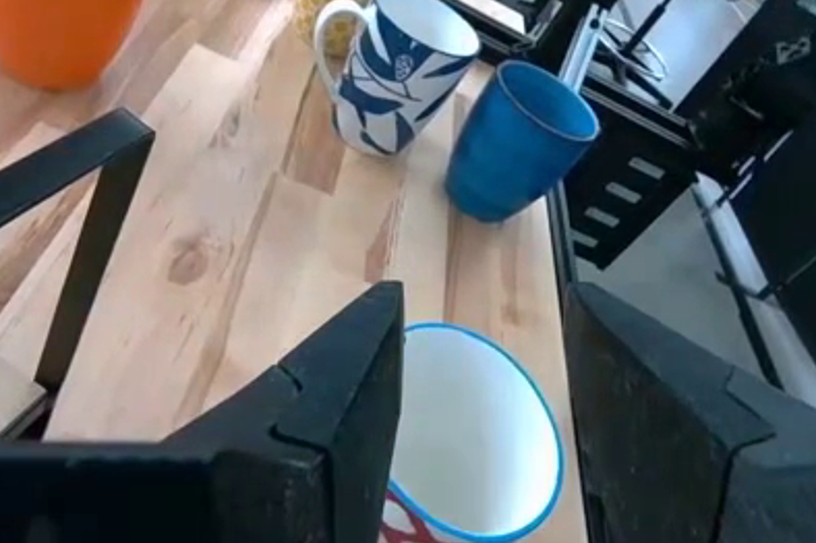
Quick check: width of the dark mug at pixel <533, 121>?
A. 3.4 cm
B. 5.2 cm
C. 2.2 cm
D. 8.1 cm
D

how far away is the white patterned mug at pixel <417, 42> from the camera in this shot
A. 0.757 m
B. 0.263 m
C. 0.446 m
C

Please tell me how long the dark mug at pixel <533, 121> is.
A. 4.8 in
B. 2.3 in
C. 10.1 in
A

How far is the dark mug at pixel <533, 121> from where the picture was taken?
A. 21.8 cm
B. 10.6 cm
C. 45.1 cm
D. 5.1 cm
C

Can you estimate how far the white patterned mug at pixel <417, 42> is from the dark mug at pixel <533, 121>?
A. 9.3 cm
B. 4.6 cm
A

